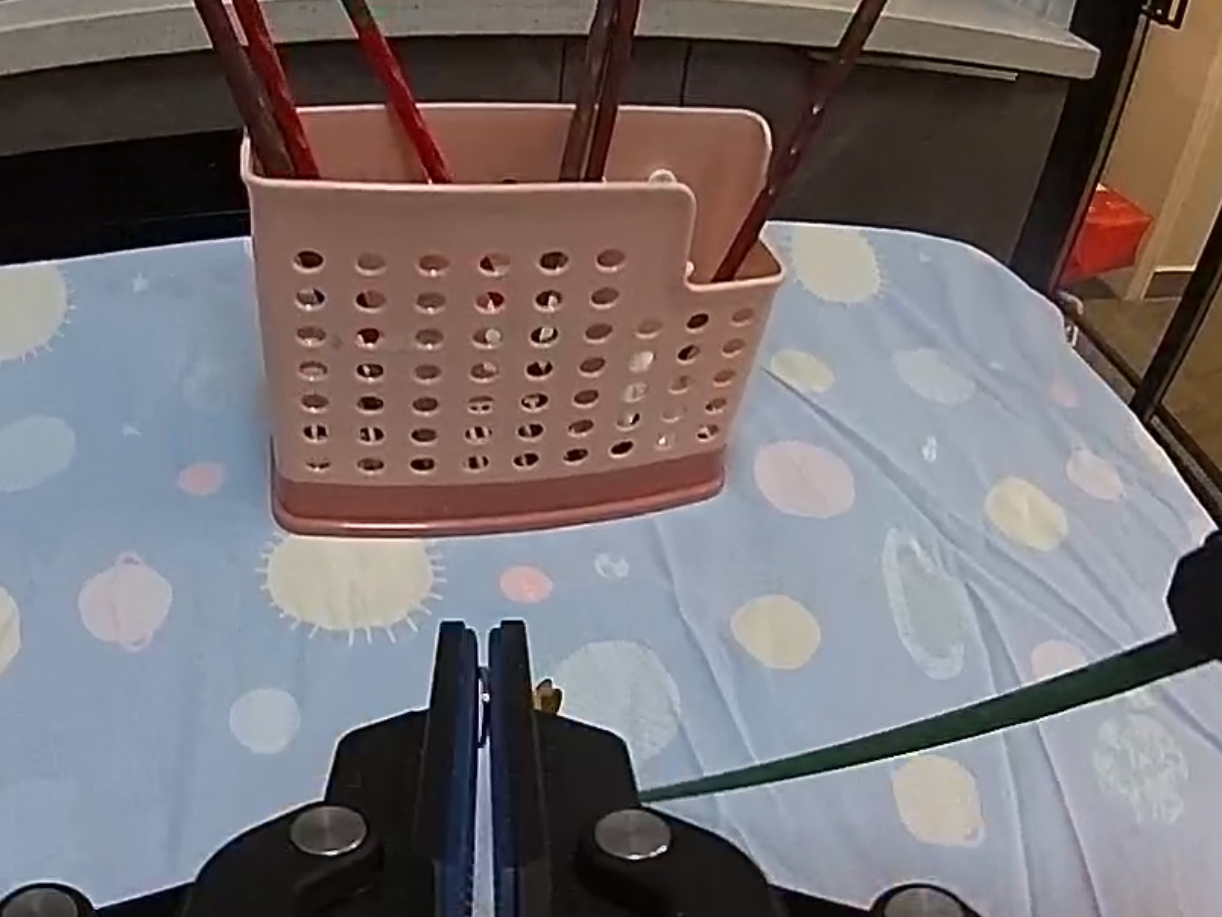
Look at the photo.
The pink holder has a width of 7.0 inches.
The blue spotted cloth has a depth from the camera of 11.8 inches.
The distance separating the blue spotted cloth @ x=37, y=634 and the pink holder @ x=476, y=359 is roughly 7.3 inches.
